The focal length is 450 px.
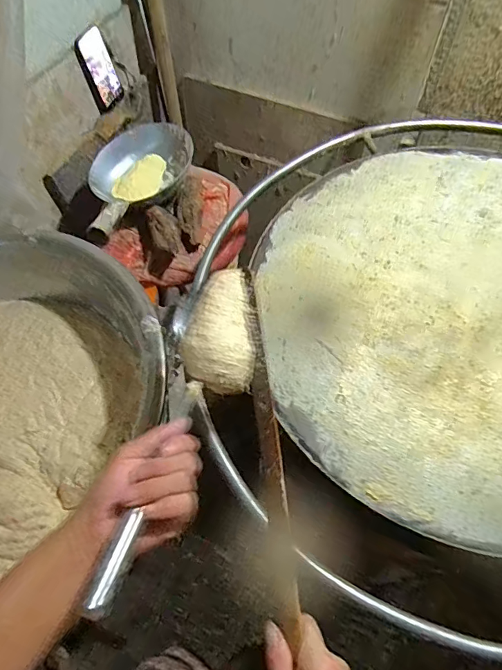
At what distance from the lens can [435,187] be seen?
736 mm

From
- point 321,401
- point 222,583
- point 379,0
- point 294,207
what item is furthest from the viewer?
point 222,583

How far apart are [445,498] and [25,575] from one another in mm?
427

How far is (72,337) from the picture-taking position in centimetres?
82.8

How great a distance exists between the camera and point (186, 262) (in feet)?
2.93

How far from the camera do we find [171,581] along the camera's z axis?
3.951ft

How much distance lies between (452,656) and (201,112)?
1568 mm

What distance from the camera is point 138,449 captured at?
0.38 meters

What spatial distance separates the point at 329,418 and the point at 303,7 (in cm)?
87.1

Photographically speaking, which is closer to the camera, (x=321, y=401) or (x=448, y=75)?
(x=321, y=401)

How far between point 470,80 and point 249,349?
0.79 metres

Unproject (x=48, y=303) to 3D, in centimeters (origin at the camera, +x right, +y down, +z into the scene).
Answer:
(-38.9, -6.0, 85.3)

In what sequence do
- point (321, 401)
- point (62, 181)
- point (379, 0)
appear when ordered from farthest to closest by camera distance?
1. point (62, 181)
2. point (379, 0)
3. point (321, 401)

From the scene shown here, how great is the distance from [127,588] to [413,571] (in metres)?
0.72

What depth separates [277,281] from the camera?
0.67m

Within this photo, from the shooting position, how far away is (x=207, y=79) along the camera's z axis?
115.5 centimetres

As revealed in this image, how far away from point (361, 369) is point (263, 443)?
0.20 m

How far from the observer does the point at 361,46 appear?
0.93 m

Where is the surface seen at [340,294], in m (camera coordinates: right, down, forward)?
(0.130, -0.059, 0.644)

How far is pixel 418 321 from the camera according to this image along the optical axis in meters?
0.61

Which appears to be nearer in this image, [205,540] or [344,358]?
[344,358]

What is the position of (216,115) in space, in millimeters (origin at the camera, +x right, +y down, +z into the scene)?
(-95, -593, 1207)

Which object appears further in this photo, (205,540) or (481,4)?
(205,540)
